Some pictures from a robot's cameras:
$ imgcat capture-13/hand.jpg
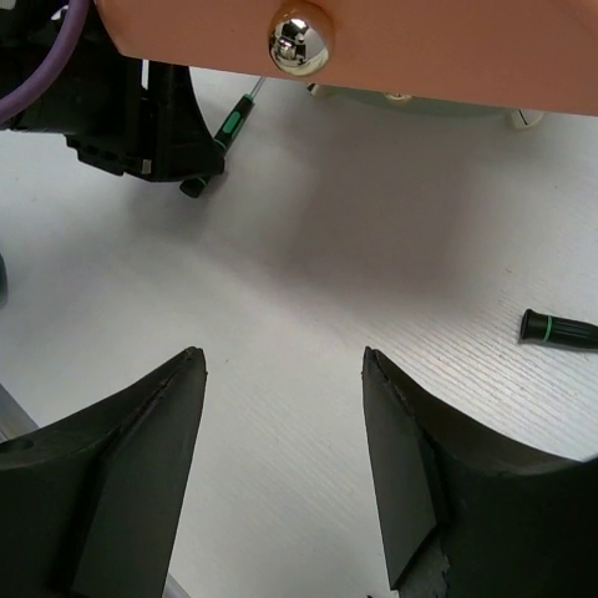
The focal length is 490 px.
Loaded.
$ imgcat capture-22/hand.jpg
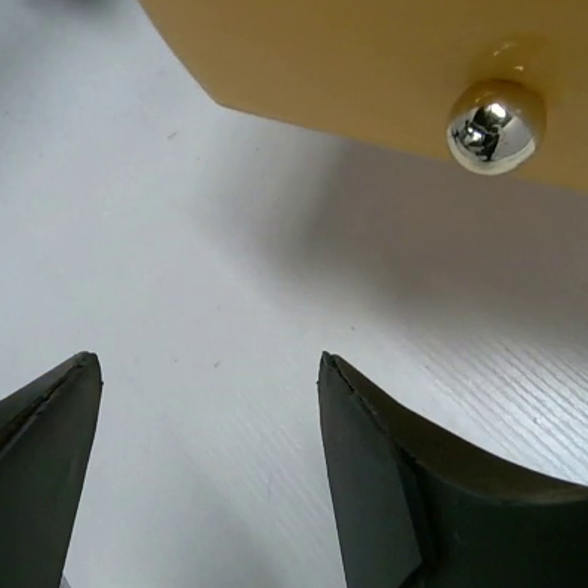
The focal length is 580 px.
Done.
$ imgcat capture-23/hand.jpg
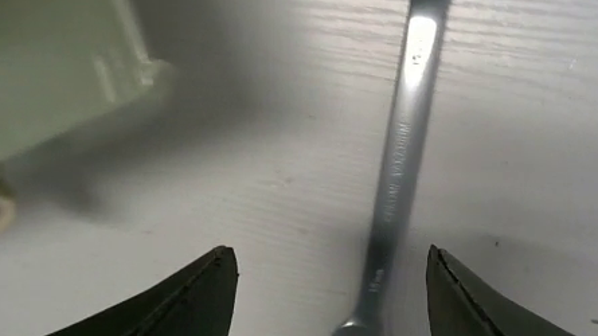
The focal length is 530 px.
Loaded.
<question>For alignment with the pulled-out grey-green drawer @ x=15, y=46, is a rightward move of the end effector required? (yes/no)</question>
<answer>No.</answer>
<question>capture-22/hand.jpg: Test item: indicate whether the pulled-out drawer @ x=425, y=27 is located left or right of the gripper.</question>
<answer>right</answer>
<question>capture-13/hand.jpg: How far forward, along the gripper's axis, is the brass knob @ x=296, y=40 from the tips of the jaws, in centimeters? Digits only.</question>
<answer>8.4</answer>
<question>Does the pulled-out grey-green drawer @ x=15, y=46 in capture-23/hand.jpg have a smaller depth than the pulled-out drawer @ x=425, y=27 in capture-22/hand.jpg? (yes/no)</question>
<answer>No.</answer>
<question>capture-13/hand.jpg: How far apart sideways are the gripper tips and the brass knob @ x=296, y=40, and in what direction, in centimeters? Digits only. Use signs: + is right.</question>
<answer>0.4</answer>
